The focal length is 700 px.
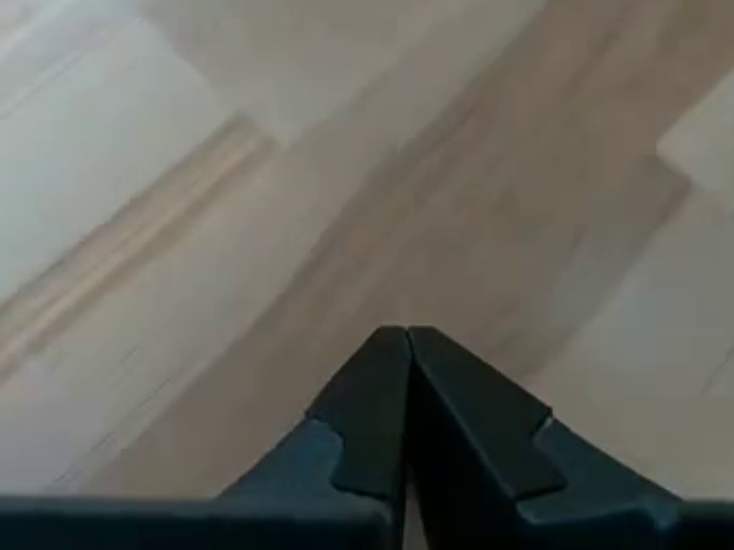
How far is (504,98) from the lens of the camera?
122mm

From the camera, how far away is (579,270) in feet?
0.37

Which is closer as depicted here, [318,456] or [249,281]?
[318,456]

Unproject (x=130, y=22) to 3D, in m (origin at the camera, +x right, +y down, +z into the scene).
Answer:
(-0.044, -0.047, 0.128)

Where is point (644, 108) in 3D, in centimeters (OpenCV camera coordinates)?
(4.8, -2.9, 12.0)

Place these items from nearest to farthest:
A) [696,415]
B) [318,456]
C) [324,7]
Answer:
1. [318,456]
2. [696,415]
3. [324,7]

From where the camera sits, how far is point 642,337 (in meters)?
0.11

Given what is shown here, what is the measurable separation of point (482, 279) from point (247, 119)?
1.94 inches

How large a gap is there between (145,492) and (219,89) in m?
0.07

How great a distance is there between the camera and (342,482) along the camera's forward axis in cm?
6.2

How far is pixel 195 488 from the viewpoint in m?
0.11

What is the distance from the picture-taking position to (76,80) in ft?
0.41

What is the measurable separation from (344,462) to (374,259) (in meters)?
0.05

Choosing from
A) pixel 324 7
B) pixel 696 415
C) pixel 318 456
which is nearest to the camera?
pixel 318 456

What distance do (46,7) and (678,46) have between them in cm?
11.7

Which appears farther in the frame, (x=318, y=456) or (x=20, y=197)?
(x=20, y=197)

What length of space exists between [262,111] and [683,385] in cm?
8.2

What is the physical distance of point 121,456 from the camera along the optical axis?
0.11 meters

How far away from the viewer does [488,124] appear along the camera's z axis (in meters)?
0.12

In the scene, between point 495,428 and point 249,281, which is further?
point 249,281

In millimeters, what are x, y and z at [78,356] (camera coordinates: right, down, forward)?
(-46, 13, 111)

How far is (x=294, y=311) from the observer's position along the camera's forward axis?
0.11 meters

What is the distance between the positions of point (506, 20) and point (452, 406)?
7.9 centimetres
